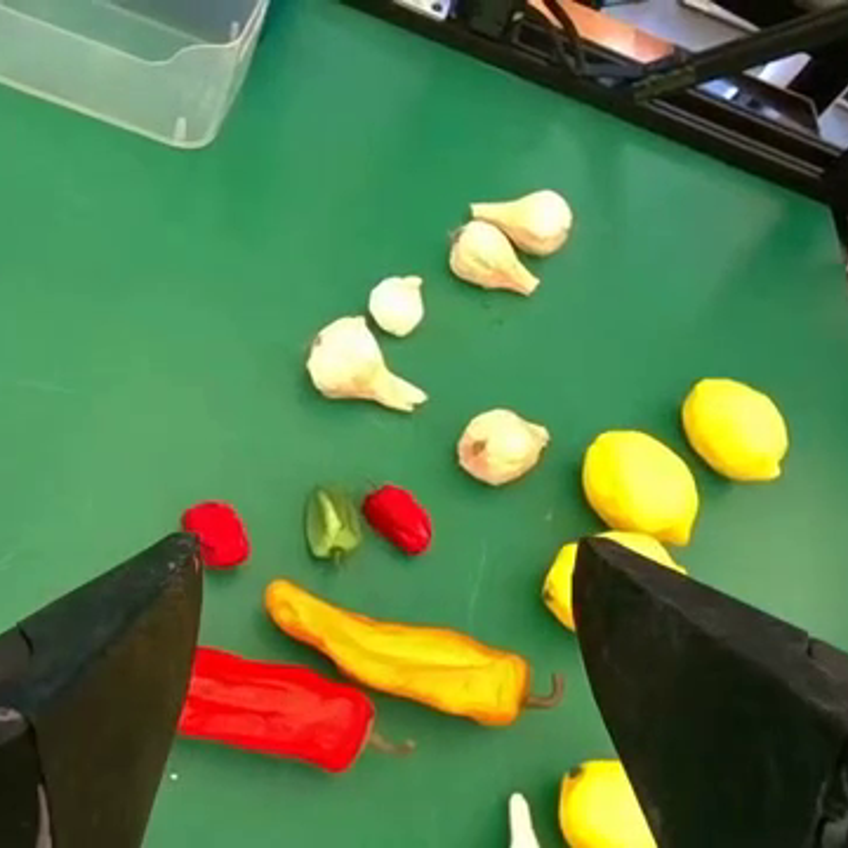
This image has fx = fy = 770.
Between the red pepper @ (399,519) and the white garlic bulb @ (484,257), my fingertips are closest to the red pepper.
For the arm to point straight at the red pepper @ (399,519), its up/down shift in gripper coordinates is 115 mm down.
